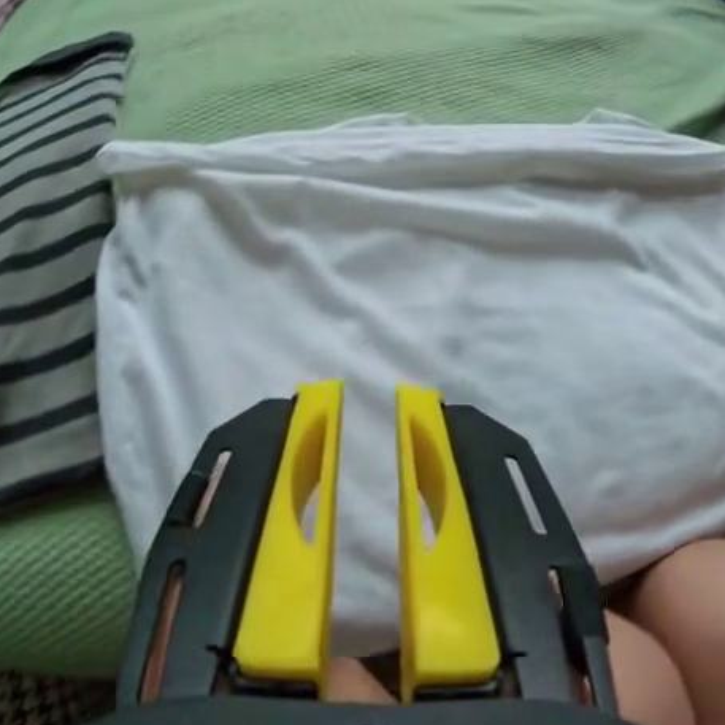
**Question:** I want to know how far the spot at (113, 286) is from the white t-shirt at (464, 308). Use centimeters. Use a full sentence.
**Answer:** The actual distance between the spot at (113, 286) and the white t-shirt at (464, 308) is close to 22.8 cm.

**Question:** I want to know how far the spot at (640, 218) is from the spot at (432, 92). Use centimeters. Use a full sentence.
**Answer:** The actual distance between the spot at (640, 218) and the spot at (432, 92) is close to 21.9 cm.

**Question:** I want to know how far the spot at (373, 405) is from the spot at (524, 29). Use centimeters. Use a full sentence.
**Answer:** The actual distance between the spot at (373, 405) and the spot at (524, 29) is close to 52.5 cm.

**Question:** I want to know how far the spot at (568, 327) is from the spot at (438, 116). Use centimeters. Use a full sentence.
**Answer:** The actual distance between the spot at (568, 327) and the spot at (438, 116) is close to 22.0 cm.

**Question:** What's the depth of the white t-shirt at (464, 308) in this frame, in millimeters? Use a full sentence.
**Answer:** Looking through the camera, the white t-shirt at (464, 308) is about 293 mm away.

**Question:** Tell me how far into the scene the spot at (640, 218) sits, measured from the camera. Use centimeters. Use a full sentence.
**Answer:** The camera sees the spot at (640, 218) at a depth of 34.2 cm.

